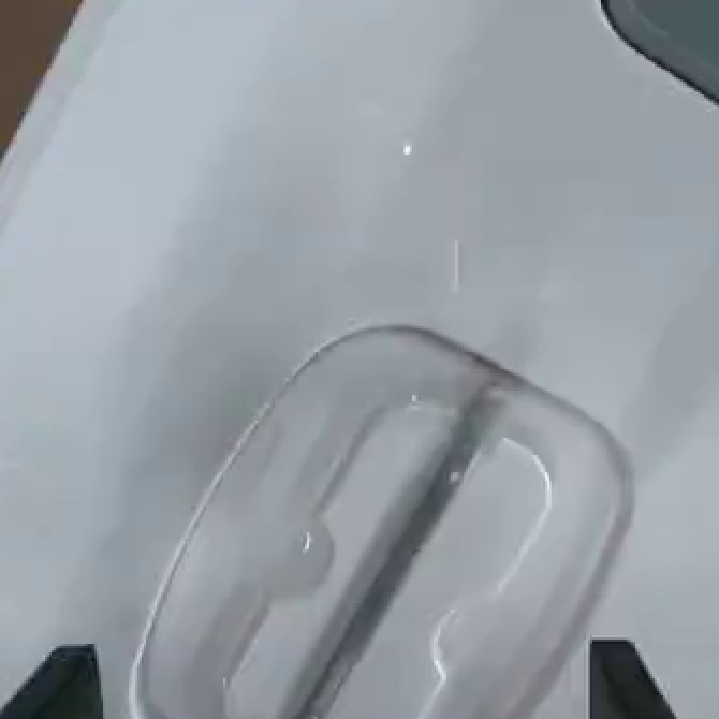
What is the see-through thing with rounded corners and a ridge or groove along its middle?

A clear plastic tray or cover

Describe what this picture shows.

A clear, rounded plastic piece with a molded shape lies on a shiny pale grey surface, with dark gripper tips at the bottom corners and a bit of brown at the top left.

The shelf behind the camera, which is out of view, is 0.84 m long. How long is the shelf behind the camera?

0.84 m

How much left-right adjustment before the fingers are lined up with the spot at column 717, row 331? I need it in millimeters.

right by 82 millimeters

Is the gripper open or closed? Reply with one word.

Open

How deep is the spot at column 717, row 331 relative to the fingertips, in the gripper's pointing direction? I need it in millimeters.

42 millimeters

